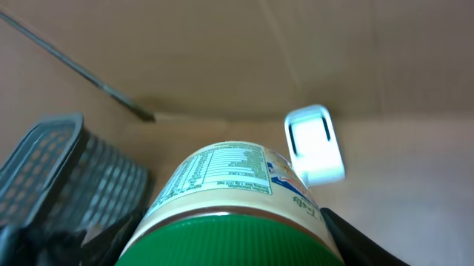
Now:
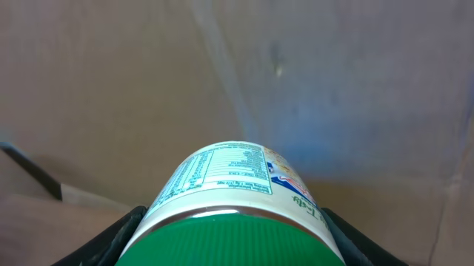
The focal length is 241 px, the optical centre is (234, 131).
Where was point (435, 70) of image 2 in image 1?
[364, 37]
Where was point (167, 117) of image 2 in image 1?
[253, 61]
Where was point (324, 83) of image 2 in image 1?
[326, 44]
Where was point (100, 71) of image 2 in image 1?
[218, 44]
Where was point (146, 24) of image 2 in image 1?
[248, 26]
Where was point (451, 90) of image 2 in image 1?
[371, 43]
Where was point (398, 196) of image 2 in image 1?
[363, 83]
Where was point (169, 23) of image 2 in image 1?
[260, 26]
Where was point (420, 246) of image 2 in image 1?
[376, 103]
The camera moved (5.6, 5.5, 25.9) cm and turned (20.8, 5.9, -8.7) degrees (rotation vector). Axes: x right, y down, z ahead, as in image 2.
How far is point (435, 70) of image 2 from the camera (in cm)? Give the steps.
Match in image 1: (364, 37)
Lens distortion: small
Corrected for the turn = (364, 37) rotated by (-20.8, -5.9, 8.7) degrees = (332, 147)
Parallax in x = 332 - 435 = -103 px
Pixels from centre = 332 - 234 = 98 px
Depth = (focal length · move right - pixels from centre · move ahead) / parallax = (241 · 5.6 - 98 · 25.9) / (-103) = (1349.6 - 2538.2) / (-103) = -1188.6 / (-103) = 11.5 cm
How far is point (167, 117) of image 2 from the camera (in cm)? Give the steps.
Match in image 1: (253, 61)
Lens distortion: small
Corrected for the turn = (253, 61) rotated by (-20.8, -5.9, 8.7) degrees = (231, 152)
Parallax in x = 231 - 167 = 64 px
Pixels from centre = 231 - 234 = -3 px
Depth = (focal length · move right - pixels from centre · move ahead) / parallax = (241 · 5.6 - (-3) · 25.9) / 64 = (1349.6 - (-77.7)) / 64 = 1427.3 / 64 = 22.3 cm
